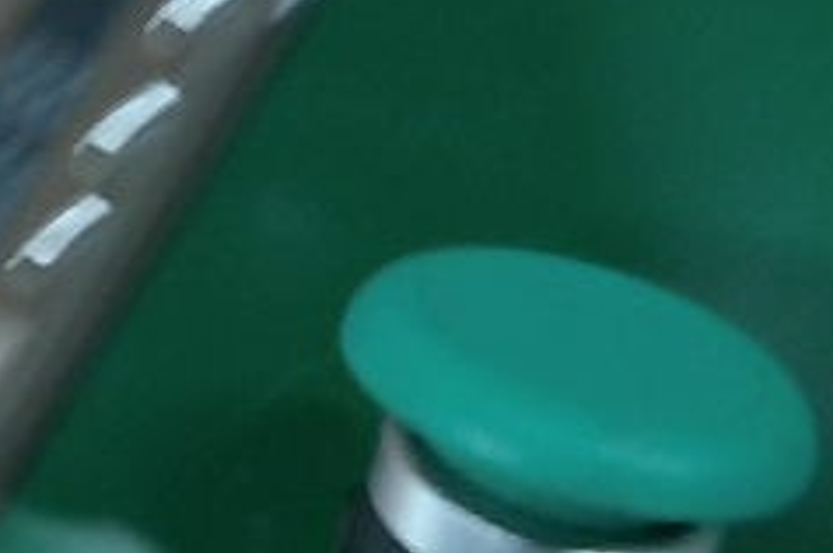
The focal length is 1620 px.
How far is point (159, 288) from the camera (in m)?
0.167
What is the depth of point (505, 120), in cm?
16.5
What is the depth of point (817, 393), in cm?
17.2
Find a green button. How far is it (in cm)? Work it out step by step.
Position in the image: (565, 383)
Endpoints: (348, 319), (810, 473)
Size in pixels = √((810 - 348)² + (473 - 319)²) = 487 px
Real size ≈ 3.9 cm
Distance from the camera = focal length × real size / size in pixels = 1620 × 3.9 / 487 = 13.0 cm
